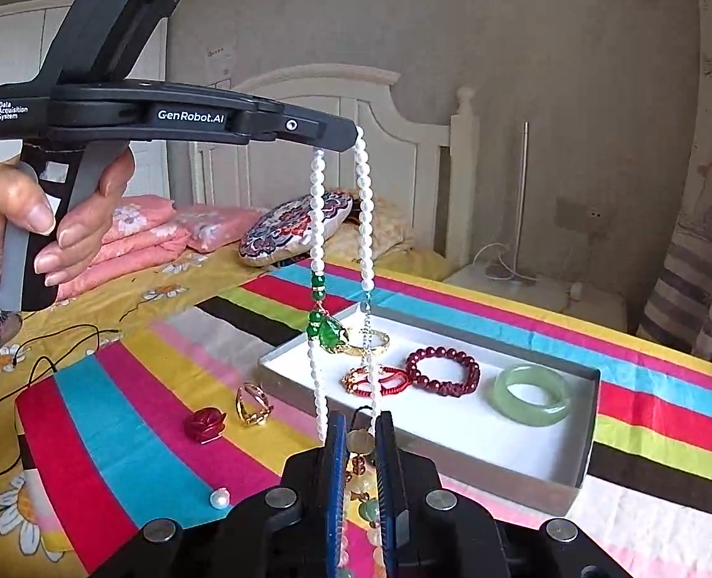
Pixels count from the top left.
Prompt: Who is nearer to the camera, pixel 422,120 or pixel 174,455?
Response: Pixel 174,455 is closer to the camera.

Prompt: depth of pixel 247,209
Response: Approximately 65.1 in.

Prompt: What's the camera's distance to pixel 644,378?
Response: The camera is 13.9 in from pixel 644,378.

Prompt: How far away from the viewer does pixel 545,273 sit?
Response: 43.9 in or so.

